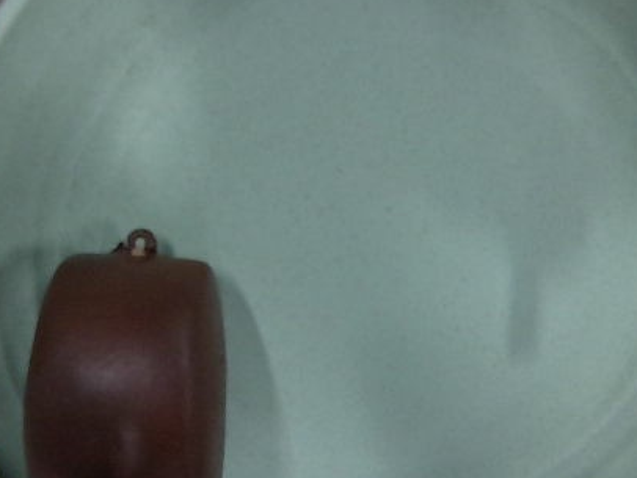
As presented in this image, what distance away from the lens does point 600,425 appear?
0.641ft

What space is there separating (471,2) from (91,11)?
7.7 centimetres

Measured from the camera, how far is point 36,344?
13.6cm

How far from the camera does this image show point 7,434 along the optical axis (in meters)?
0.15

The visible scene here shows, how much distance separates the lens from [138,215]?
0.521 feet

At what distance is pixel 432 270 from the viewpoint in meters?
0.17

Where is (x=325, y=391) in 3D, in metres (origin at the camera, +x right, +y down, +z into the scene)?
(0.002, 0.038, 0.182)

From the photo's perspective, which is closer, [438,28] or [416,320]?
[438,28]

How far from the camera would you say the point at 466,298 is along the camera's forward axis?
17.9 centimetres

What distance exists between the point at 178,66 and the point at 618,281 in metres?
0.12

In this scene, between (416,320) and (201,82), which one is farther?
(416,320)

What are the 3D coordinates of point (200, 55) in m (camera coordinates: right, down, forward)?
(-0.024, -0.038, 0.149)

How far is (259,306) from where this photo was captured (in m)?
0.17

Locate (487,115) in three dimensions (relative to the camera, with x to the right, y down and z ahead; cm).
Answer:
(3.7, -2.8, 16.3)

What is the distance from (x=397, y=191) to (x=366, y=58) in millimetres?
31

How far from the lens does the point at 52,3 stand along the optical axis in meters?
0.12

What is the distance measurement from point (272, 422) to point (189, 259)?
5.3cm

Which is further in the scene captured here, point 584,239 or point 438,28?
point 584,239

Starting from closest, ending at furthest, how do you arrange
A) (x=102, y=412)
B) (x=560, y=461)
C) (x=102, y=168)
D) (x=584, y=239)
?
(x=102, y=412) → (x=102, y=168) → (x=584, y=239) → (x=560, y=461)

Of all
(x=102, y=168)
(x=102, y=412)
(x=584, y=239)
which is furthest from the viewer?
(x=584, y=239)

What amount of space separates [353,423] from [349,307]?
33 millimetres

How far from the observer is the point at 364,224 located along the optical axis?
0.551 feet

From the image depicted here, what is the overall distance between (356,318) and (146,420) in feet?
0.20
